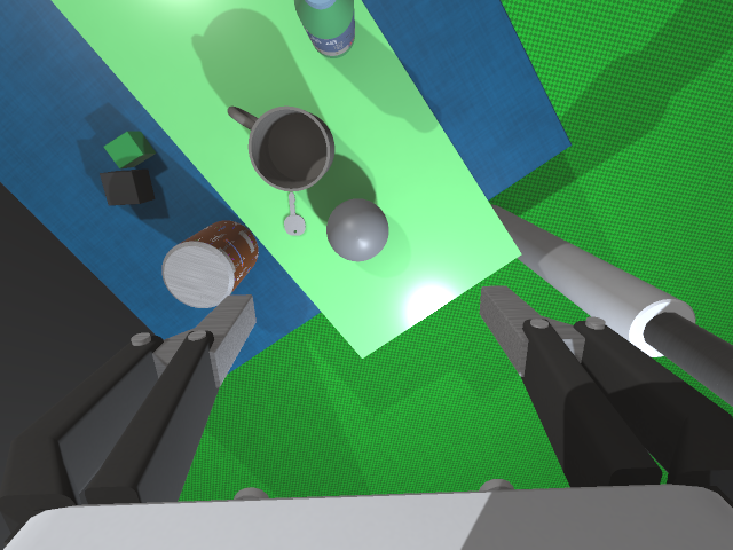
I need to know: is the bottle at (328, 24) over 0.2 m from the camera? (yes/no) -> yes
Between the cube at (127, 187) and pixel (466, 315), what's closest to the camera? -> The cube at (127, 187), I think.
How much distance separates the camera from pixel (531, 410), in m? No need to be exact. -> Approximately 1.49 m.
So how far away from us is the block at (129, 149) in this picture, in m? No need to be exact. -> About 0.43 m from the camera.
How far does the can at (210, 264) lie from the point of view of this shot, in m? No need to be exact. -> About 0.39 m from the camera.
